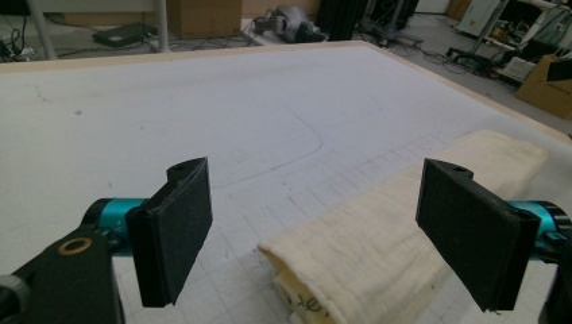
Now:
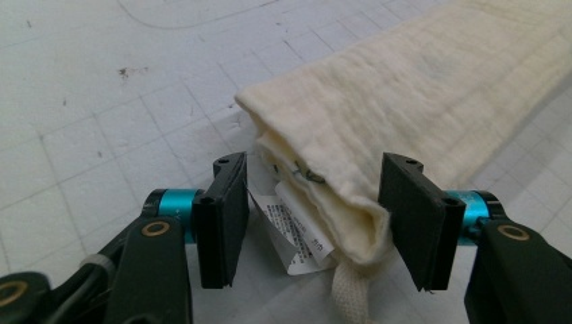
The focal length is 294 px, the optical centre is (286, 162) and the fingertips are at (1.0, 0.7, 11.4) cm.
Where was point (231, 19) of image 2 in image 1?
[250, 180]
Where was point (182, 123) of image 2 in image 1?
[220, 264]
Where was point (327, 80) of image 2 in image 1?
[323, 227]
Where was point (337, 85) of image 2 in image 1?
[331, 231]
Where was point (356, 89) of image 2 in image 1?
[344, 233]
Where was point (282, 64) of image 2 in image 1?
[289, 215]
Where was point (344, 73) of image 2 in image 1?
[334, 222]
